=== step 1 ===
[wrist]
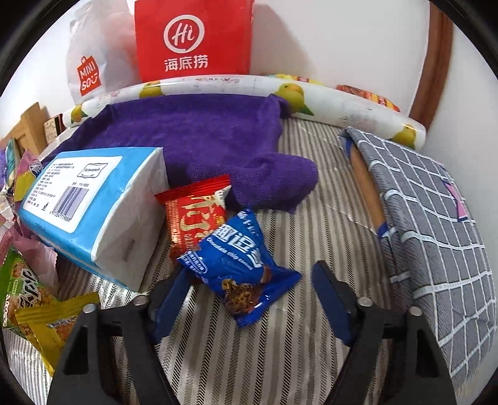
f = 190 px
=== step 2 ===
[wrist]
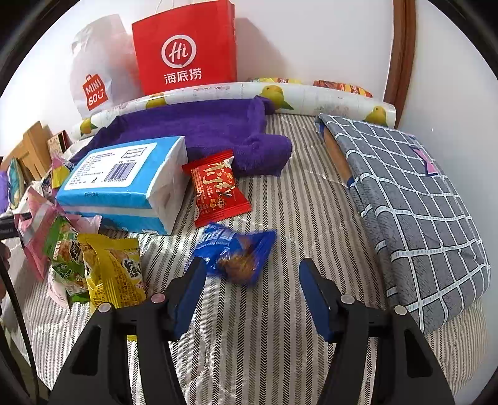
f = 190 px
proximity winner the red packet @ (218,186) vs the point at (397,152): the red packet @ (218,186)
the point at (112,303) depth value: 6.2 cm
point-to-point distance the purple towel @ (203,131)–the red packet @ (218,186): 17.6 cm
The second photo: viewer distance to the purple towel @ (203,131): 29.8 cm
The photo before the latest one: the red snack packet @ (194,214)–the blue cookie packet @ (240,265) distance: 4.2 cm
